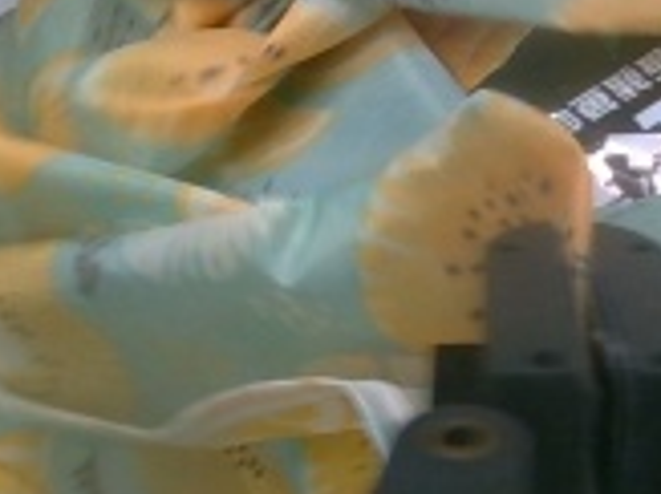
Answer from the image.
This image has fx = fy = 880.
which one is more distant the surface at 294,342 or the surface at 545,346 surface at 294,342
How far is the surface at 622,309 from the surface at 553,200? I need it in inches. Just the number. 1.1
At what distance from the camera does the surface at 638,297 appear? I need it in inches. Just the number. 3.3
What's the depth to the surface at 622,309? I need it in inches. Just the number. 3.2
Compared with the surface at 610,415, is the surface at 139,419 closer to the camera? No
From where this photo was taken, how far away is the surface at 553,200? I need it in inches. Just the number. 4.3
